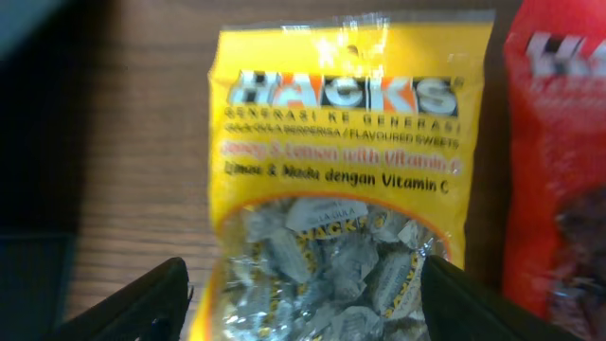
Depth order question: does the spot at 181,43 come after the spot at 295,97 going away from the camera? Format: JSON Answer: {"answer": true}
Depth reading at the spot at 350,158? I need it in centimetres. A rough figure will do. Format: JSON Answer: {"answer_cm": 11}
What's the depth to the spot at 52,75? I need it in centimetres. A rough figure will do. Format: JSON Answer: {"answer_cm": 17}
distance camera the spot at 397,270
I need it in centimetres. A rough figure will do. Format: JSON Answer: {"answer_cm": 11}
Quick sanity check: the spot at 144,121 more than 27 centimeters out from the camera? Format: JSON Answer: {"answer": false}
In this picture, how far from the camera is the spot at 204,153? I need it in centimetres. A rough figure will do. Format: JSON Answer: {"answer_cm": 15}
